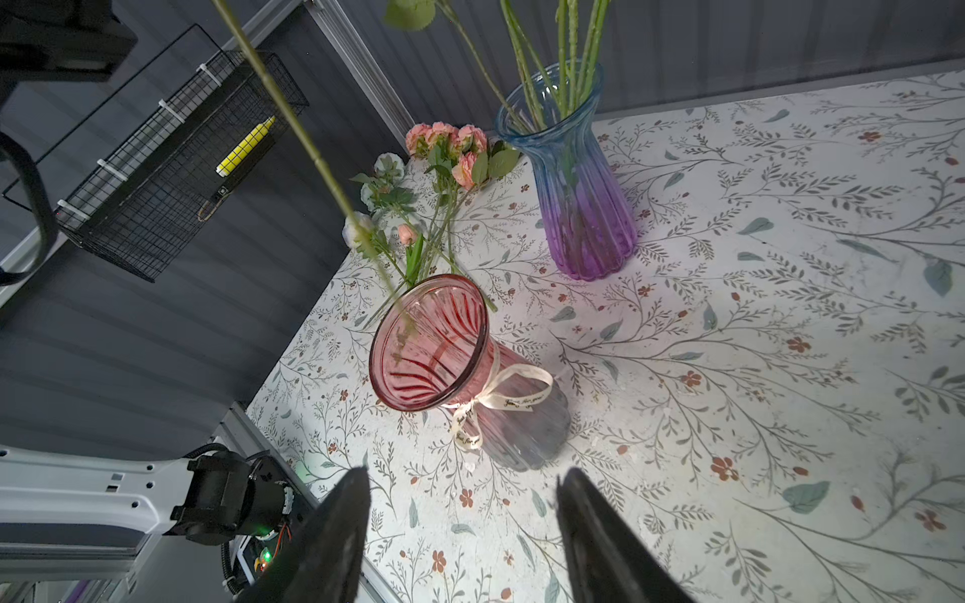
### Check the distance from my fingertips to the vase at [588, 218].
approx. 0.322 m

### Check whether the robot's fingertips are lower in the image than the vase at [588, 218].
yes

